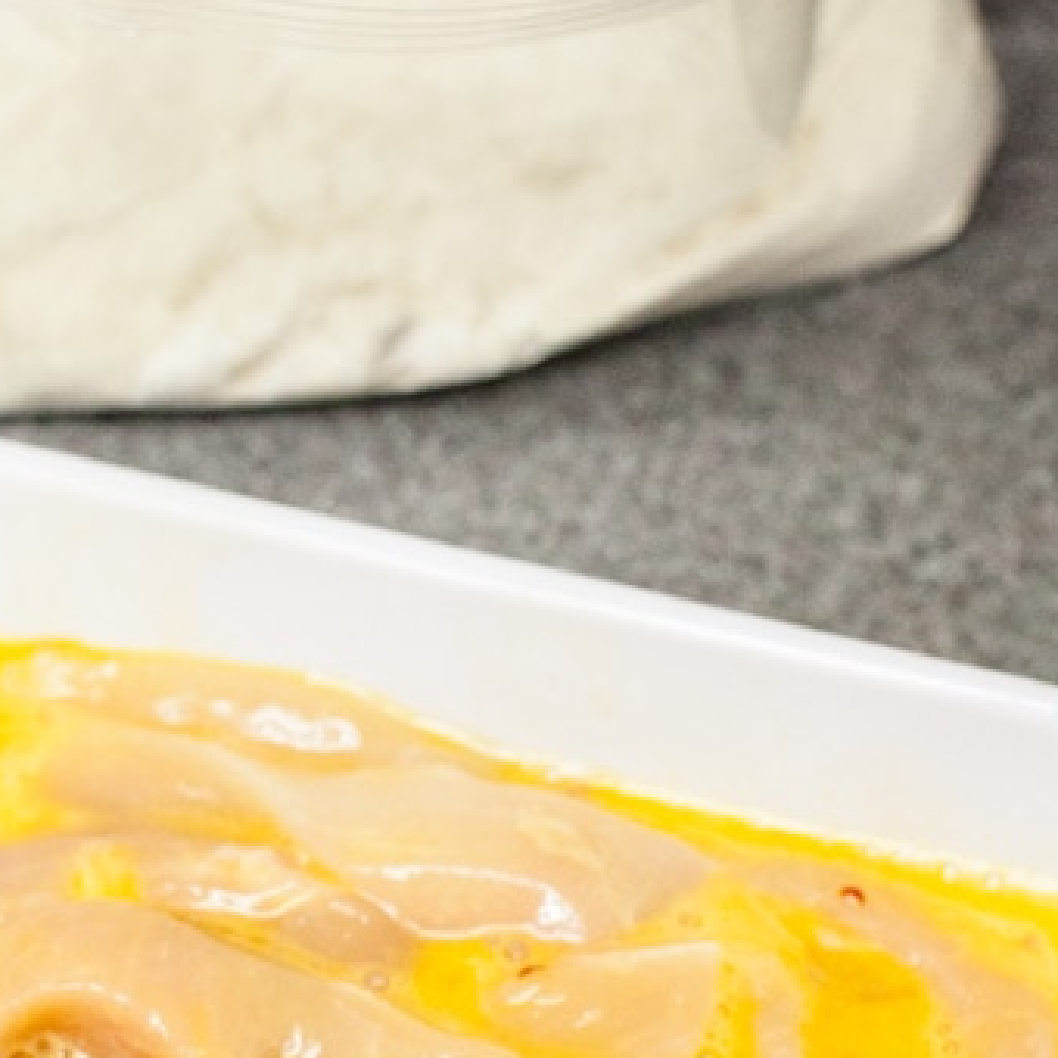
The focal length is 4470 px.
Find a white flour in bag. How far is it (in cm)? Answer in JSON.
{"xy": [216, 178], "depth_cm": 76.3}
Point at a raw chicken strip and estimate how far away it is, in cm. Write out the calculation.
Position in the image: (396, 832)
Edge pixels: (54, 757), (689, 888)
Apparent span = sqrt((689 - 54)^2 + (888 - 757)^2) = 648 px
Physical span: about 10.0 cm
Distance from the camera = focal length * physical span / apparent span = 4470 * 10.0 / 648 = 69.0 cm
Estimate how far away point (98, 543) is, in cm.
71.7
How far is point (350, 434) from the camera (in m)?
0.801
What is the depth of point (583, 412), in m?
0.804
